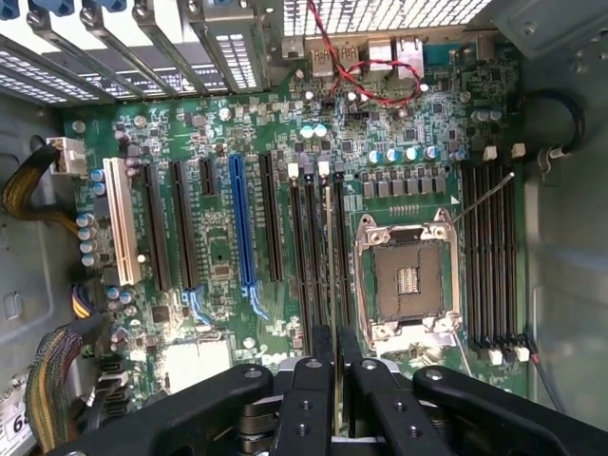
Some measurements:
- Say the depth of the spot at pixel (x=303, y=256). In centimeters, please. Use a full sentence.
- The camera is separated from the spot at pixel (x=303, y=256) by 27.0 centimeters.
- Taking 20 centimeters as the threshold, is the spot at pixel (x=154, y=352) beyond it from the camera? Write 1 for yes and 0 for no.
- 1
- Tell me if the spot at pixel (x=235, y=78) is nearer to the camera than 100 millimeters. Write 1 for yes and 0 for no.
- 0
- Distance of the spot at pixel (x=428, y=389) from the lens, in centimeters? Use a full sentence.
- The z-distance from the camera to the spot at pixel (x=428, y=389) is 9.7 centimeters.
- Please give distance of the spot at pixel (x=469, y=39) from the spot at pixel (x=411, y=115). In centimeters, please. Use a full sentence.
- The direct distance between the spot at pixel (x=469, y=39) and the spot at pixel (x=411, y=115) works out to 5.9 centimeters.
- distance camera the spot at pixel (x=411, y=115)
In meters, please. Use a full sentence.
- The spot at pixel (x=411, y=115) lies at roughly 0.267 meters from the camera.
